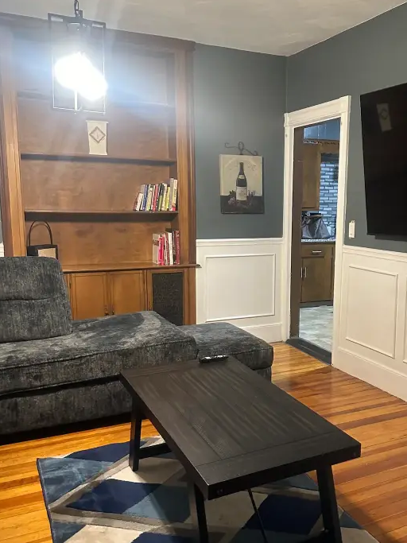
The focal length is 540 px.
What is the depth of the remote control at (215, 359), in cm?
255.5
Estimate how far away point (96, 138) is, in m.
4.12
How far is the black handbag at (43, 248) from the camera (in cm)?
394.5
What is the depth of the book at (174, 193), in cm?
436.7
